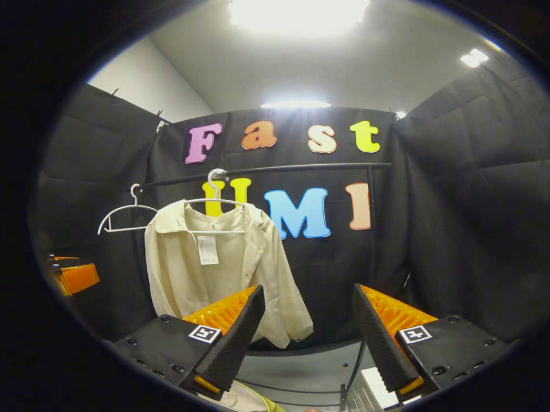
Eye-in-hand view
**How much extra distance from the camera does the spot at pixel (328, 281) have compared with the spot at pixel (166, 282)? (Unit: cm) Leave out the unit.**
61.0

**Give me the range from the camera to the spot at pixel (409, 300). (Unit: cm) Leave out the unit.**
75.9

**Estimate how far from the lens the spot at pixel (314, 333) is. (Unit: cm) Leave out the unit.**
100.1

